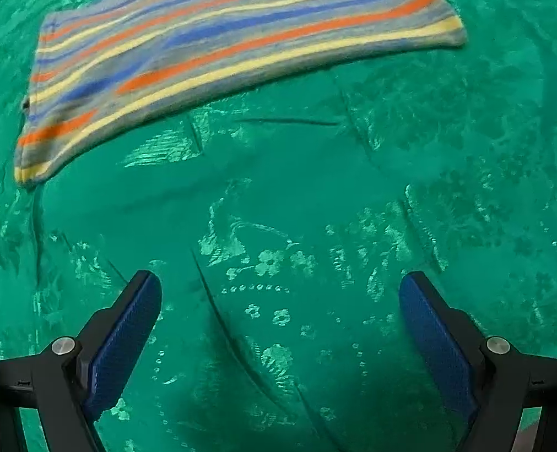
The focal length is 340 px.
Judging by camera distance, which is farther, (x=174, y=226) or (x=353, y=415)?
(x=174, y=226)

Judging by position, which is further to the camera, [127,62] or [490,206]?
[127,62]

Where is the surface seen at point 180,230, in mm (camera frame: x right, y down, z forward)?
(-52, 3, 176)

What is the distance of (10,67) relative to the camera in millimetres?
293

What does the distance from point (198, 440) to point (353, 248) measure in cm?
12.0

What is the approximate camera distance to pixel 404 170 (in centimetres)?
17.0

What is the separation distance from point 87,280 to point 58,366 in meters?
0.12

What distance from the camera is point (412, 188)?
16.5cm

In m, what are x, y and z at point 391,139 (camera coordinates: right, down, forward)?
(0.064, -0.048, 0.178)

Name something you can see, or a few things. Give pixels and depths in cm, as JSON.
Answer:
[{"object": "green bedspread", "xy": [338, 203], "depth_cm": 16.9}, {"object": "striped garment", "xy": [227, 33], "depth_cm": 21.8}]

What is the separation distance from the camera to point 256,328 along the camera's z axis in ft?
0.50

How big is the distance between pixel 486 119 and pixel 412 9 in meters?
0.11

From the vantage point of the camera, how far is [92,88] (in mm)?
222

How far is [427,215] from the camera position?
0.522 ft

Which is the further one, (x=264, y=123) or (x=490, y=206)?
(x=264, y=123)

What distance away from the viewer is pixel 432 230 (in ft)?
0.51

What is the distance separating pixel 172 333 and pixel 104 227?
0.253ft

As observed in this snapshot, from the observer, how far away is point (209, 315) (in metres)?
0.16
